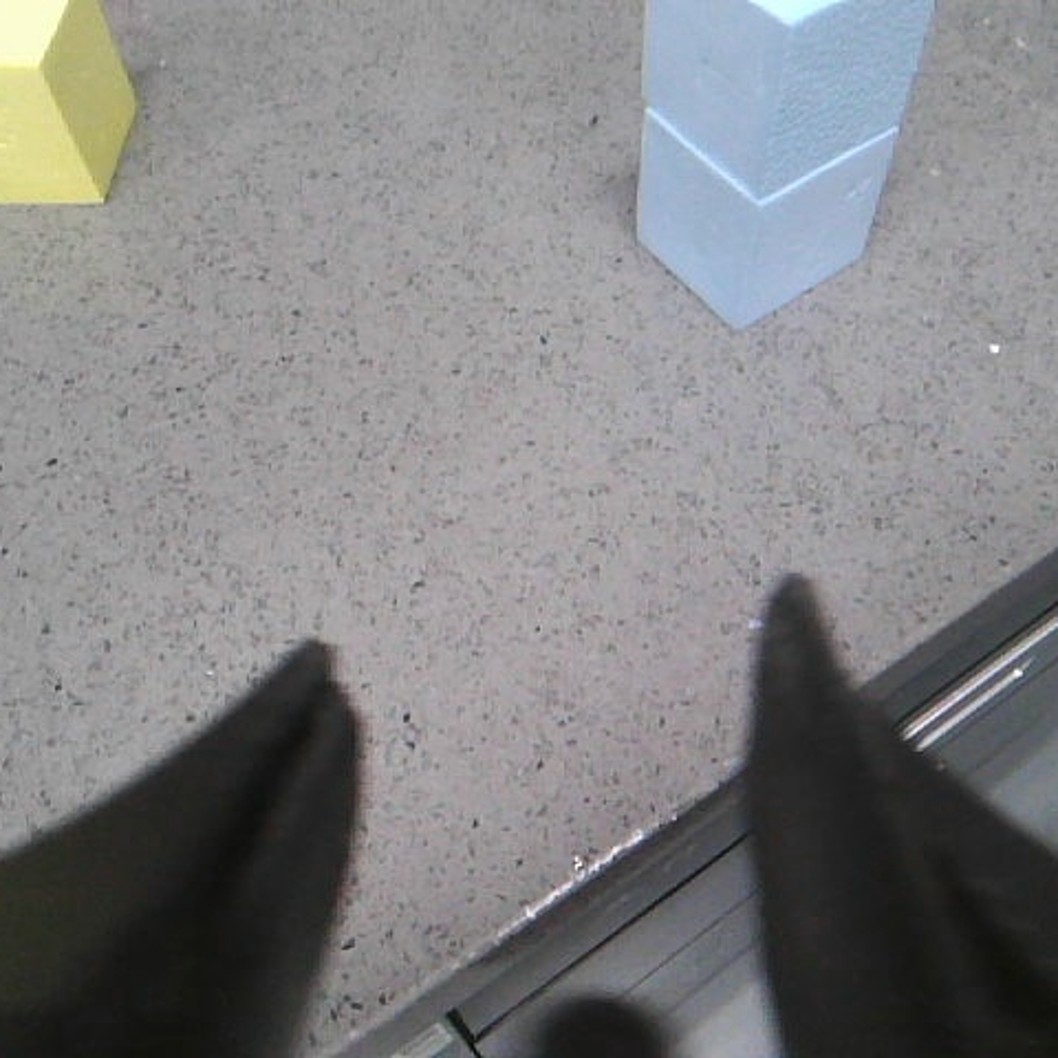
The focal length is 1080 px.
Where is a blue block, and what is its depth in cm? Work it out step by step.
Position in the image: (750, 252)
Opposite edges: (637, 215), (868, 232)
Apparent size = √((868 - 637)² + (232 - 215)²) = 232 px
Real size ≈ 8.2 cm
Depth = focal length × real size / apparent size = 1080 × 8.2 / 232 = 38.2 cm
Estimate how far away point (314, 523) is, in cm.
33.9
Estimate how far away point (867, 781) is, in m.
0.088
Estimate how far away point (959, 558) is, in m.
0.329
